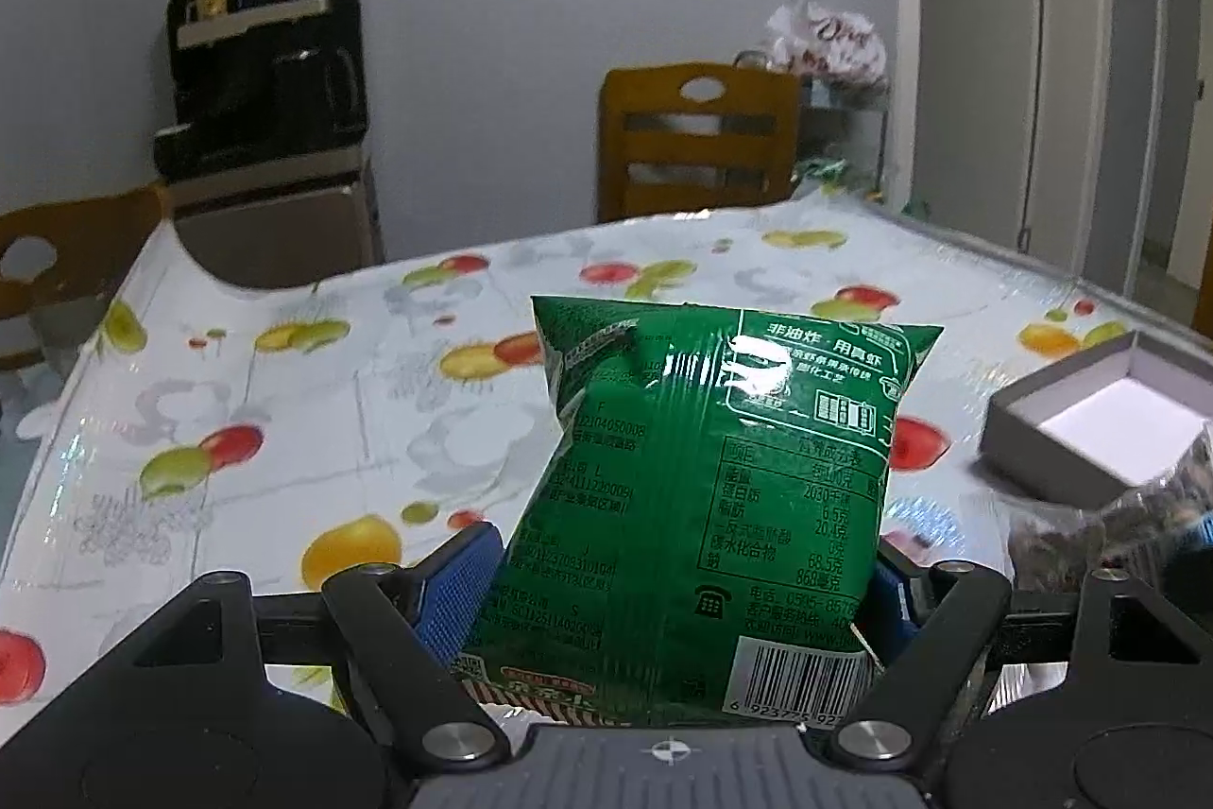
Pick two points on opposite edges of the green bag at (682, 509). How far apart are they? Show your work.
Physical size ≈ 6.1 cm
Endpoints: (541, 480), (875, 549)
Size in the image = √((875 − 541)² + (549 − 480)²) = 341 px
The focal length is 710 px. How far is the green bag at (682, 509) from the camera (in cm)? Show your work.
Distance = focal length × physical size ÷ size in the image = 710 × 6.1 ÷ 341 = 12.7 cm
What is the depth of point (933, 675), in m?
0.073
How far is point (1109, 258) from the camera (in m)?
2.367
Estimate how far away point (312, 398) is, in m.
0.448
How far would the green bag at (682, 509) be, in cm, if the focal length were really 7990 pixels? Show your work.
Distance = focal length × physical size ÷ size in the image = 7990 × 6.1 ÷ 341 = 142.9 cm
